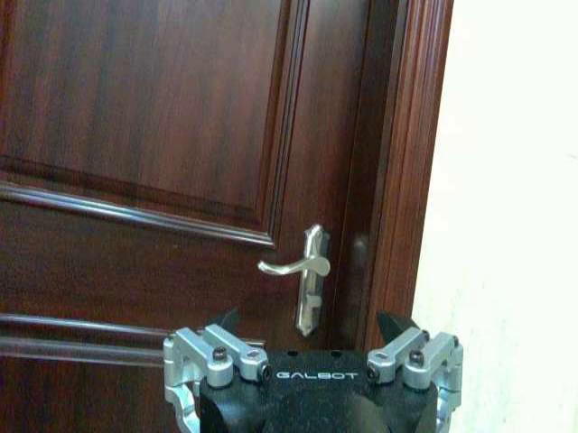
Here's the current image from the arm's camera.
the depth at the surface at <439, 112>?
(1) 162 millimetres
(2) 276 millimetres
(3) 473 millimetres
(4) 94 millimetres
(3) 473 millimetres
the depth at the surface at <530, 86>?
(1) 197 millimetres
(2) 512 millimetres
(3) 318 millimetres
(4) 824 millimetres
(2) 512 millimetres
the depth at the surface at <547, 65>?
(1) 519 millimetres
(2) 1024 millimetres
(1) 519 millimetres
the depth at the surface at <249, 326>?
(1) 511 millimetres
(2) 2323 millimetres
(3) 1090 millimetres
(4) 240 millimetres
(1) 511 millimetres
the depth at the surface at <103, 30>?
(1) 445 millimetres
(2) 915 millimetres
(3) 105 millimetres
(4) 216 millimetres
(1) 445 millimetres
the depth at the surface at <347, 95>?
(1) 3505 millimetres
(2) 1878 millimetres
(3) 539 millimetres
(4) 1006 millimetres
(3) 539 millimetres
